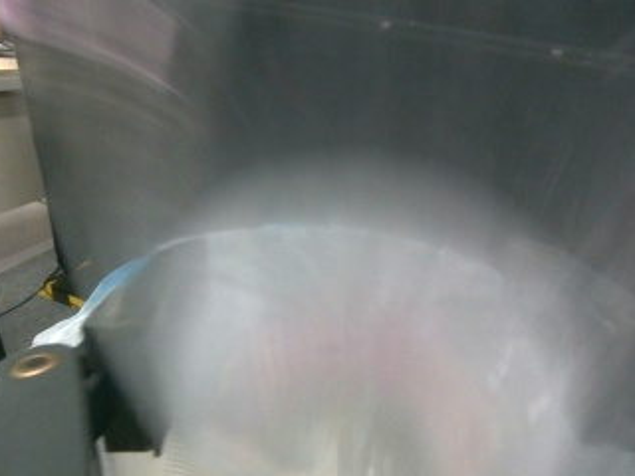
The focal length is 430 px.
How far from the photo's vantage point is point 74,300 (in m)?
1.582

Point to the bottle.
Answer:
(370, 336)

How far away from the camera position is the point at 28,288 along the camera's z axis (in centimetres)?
162.5

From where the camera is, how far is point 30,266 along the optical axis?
5.718 ft

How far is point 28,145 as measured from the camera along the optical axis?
162.5 cm

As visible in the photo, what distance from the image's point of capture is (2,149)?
5.044 ft
